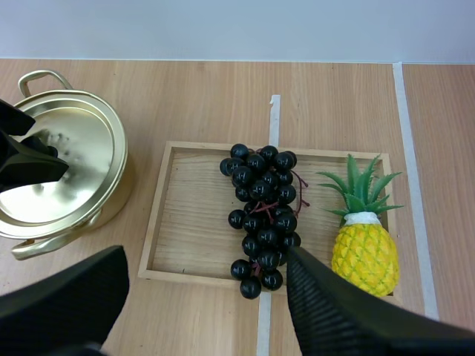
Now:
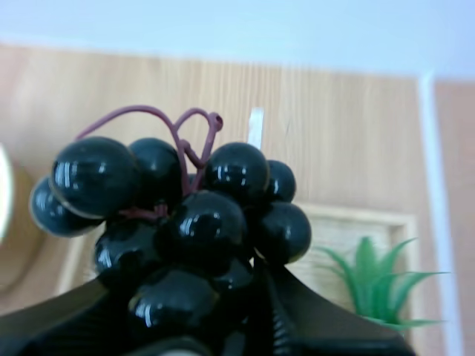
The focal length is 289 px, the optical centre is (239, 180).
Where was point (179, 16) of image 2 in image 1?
[220, 33]
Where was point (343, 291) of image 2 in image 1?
[342, 206]
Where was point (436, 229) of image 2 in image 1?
[407, 166]
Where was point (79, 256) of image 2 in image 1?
[163, 189]
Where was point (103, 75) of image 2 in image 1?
[165, 77]
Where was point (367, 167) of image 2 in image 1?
[356, 127]
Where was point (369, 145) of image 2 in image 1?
[357, 113]
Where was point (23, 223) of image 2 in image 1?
[129, 167]
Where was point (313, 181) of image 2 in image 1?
[318, 139]
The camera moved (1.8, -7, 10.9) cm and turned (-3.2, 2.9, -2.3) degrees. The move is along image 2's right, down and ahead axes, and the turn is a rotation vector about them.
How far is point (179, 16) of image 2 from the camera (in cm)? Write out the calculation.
Match in image 1: (220, 33)
Lens distortion: small
Without the rotation = (220, 33) rotated by (3.2, -2.9, 2.3) degrees = (211, 10)
Disparity in x = 211 − 179 = 32 px
Pixels from centre = 211 − 239 = -28 px
Depth = (focal length × move right − pixels from centre × move ahead) ÷ disparity = (289 × 1.8 − (-28) × 10.9) ÷ 32 = (520.2 − (-305.2)) ÷ 32 = 825.4 ÷ 32 = 25.8 cm
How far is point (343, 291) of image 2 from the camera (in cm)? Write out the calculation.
Match in image 1: (342, 206)
Lens distortion: small
Without the rotation = (342, 206) rotated by (3.2, -2.9, 2.3) degrees = (325, 193)
Disparity in y = 193 − 291 = -98 px
Pixels from centre = 193 − 180 = 13 px
Depth = (focal length × move down − pixels from centre × move ahead) ÷ disparity = (289 × (-7) − 13 × 10.9) ÷ (-98) = (-2023 − 141.7) ÷ (-98) = -2164.7 ÷ (-98) = 22.1 cm
